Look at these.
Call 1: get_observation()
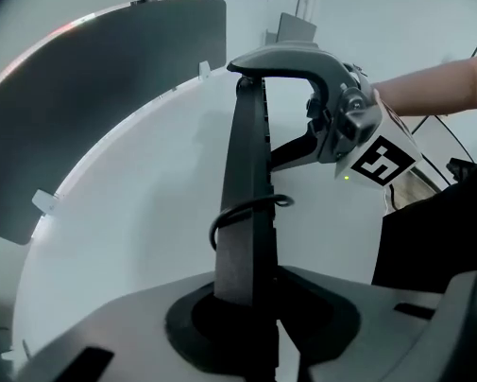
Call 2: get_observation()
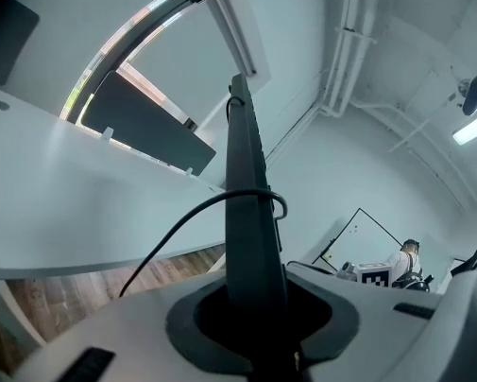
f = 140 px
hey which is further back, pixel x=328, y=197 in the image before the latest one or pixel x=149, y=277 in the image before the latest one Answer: pixel x=328, y=197 in the image before the latest one
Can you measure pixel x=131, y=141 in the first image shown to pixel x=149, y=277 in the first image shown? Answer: around 261mm
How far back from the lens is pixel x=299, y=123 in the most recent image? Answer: around 1904mm
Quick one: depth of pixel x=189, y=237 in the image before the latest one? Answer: around 167mm
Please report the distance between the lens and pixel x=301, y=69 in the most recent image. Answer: around 1113mm
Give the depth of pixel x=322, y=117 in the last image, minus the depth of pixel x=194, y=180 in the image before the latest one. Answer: 1861mm
